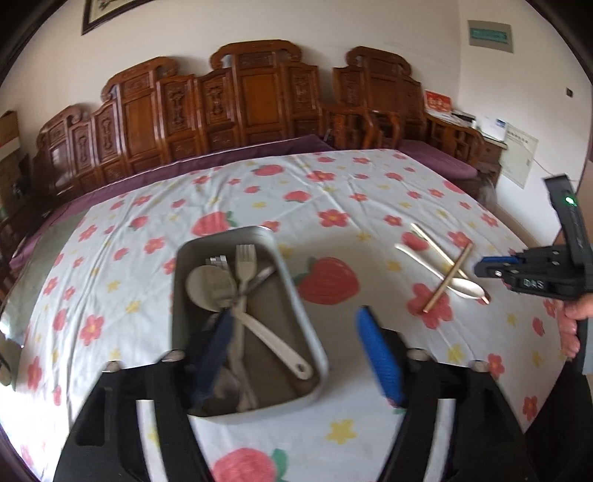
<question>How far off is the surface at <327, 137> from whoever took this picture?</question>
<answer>Close to 1096 mm.</answer>
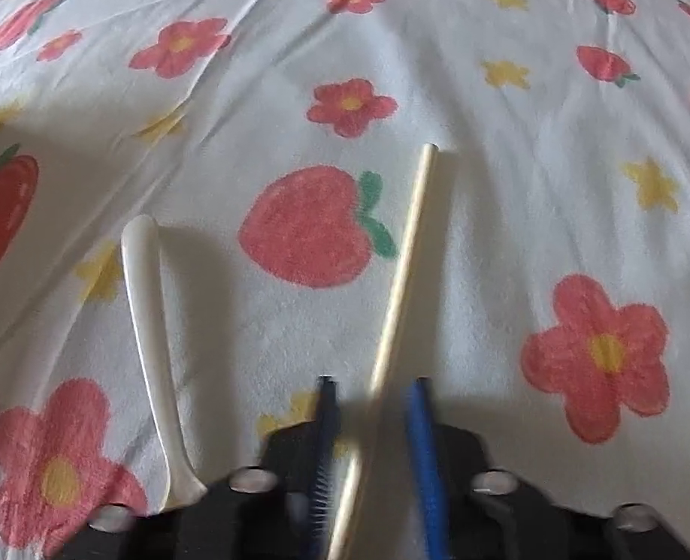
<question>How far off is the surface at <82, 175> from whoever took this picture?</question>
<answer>Close to 176 mm.</answer>
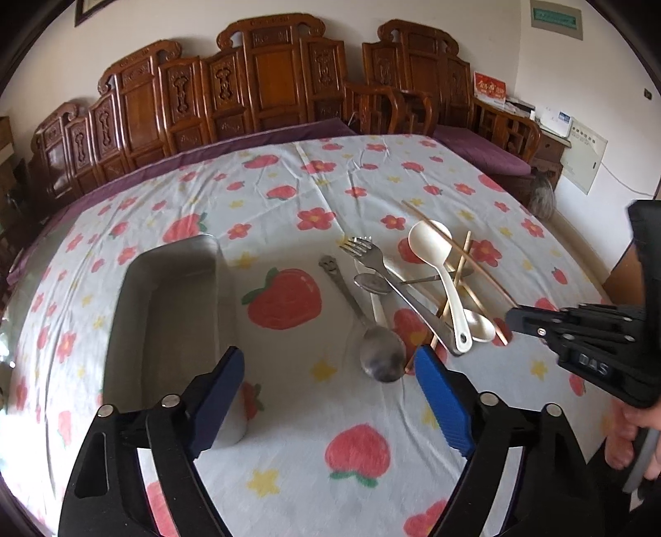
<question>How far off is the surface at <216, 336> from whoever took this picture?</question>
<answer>Close to 170 mm.</answer>
